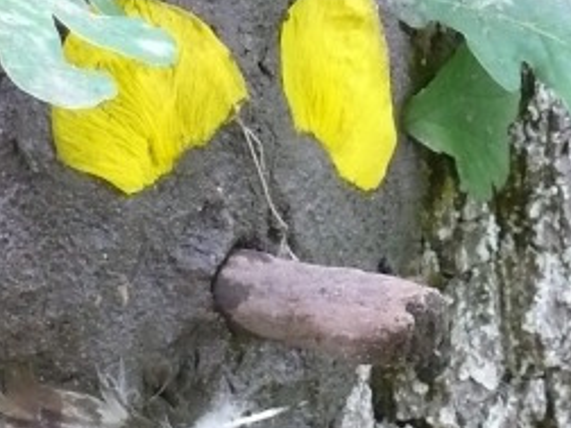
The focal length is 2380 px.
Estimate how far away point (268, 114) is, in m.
0.45
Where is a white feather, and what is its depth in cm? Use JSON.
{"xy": [116, 426], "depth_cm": 43.5}
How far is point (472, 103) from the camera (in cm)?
48.0
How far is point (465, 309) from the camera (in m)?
0.49
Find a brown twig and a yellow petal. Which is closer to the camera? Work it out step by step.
Brown twig: at (331, 309), depth ≈ 39.8 cm
Yellow petal: at (341, 78), depth ≈ 46.0 cm
Comparison: 39.8 < 46.0
Closer to the camera: brown twig
